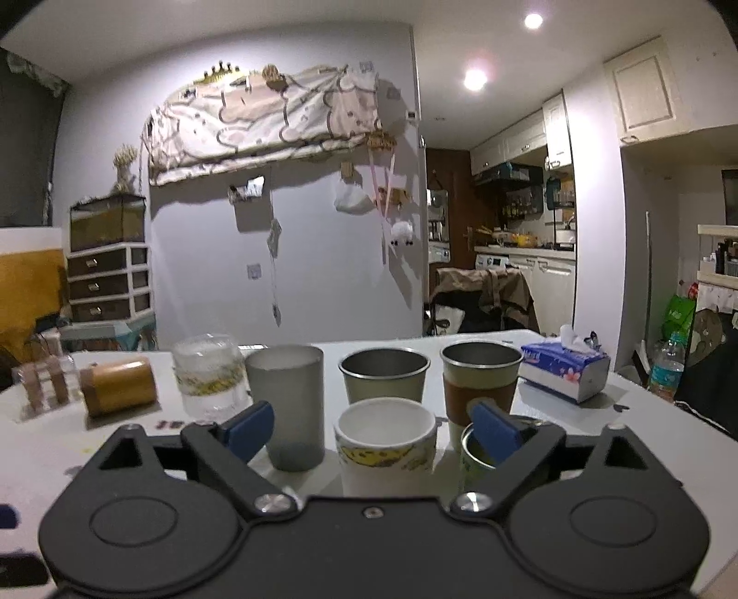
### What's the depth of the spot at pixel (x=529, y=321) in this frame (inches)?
I'd say 53.0 in.

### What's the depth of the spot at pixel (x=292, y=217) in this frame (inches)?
I'd say 48.2 in.

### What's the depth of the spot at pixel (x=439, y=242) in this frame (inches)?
I'd say 131.6 in.

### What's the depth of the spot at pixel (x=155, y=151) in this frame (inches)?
I'd say 40.4 in.

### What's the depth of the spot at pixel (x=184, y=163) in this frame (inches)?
I'd say 42.4 in.

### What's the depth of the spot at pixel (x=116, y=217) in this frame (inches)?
I'd say 38.0 in.

